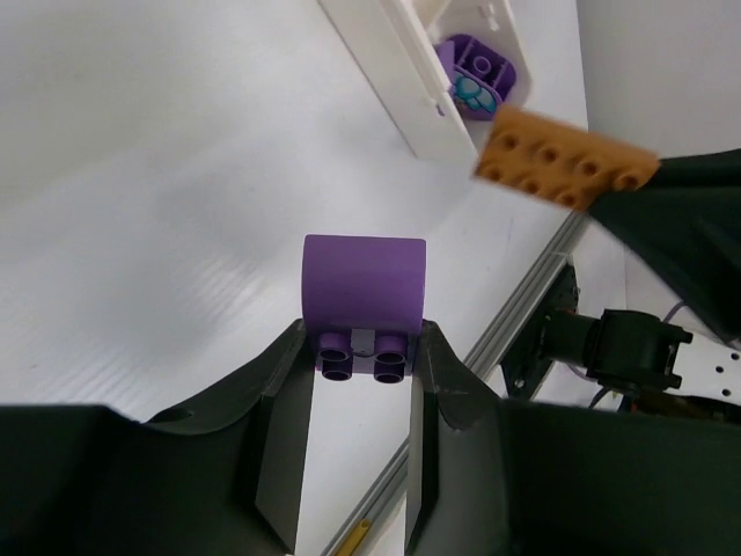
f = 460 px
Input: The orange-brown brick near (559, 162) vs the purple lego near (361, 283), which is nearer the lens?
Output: the purple lego
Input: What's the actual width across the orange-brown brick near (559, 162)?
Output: about 2.8 centimeters
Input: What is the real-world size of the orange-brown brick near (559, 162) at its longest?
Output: about 5.9 centimeters
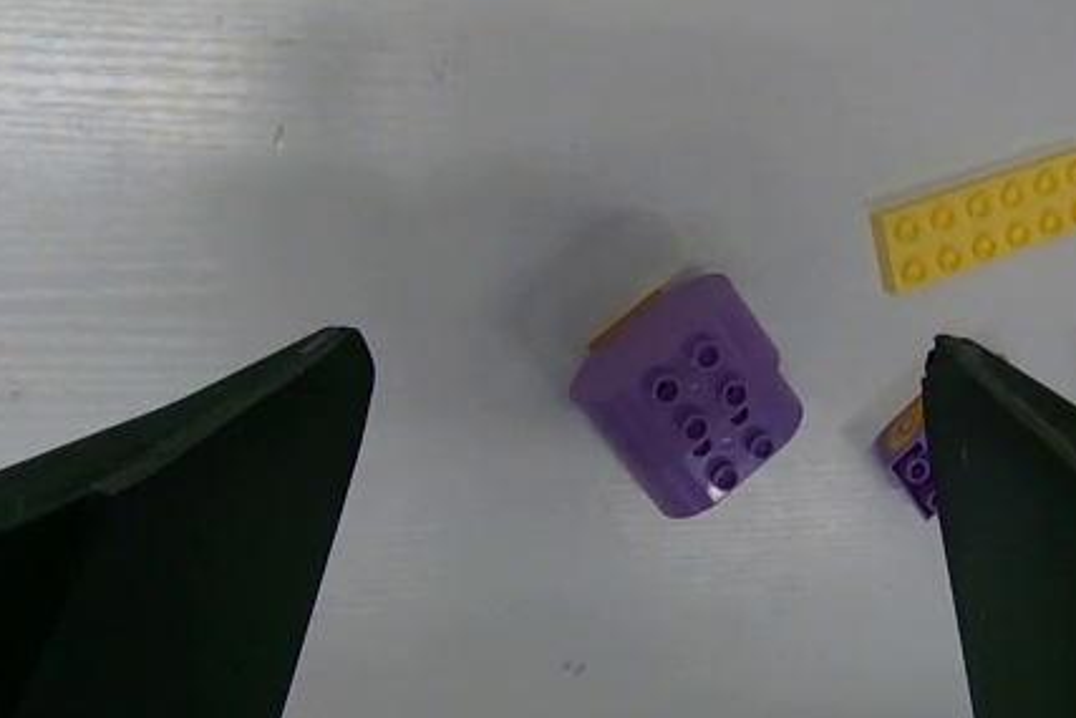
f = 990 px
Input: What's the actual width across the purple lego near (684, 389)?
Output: about 5.8 centimeters
